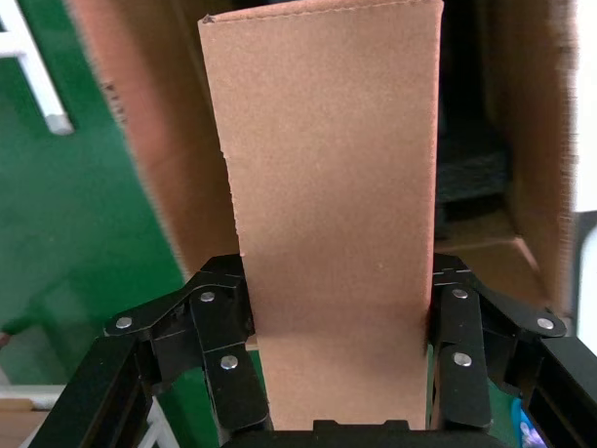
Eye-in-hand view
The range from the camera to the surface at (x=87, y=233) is 1.631 m.
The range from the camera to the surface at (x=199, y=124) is 0.410 m.
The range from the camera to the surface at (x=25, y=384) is 2.192 m.
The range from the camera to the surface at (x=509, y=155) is 0.398 m.
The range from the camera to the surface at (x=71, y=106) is 1.385 m.
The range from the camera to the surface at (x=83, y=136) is 1.429 m.
